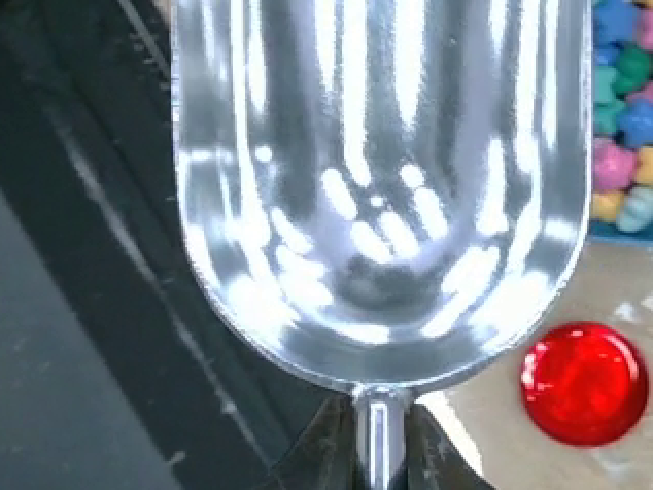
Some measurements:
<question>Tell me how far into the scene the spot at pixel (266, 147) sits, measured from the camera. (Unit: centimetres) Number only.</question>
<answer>12.3</answer>
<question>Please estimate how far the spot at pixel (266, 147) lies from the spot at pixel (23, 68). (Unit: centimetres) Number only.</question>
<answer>36.3</answer>
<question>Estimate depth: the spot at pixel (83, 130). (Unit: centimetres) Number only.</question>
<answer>44.1</answer>
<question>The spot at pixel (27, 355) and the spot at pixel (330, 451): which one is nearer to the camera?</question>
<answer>spot at pixel (330, 451)</answer>
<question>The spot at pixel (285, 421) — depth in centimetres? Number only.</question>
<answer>43.0</answer>
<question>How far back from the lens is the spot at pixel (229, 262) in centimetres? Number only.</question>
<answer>11.8</answer>
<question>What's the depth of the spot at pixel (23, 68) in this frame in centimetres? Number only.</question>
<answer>44.5</answer>
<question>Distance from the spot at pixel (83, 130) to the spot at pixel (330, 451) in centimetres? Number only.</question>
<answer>36.3</answer>
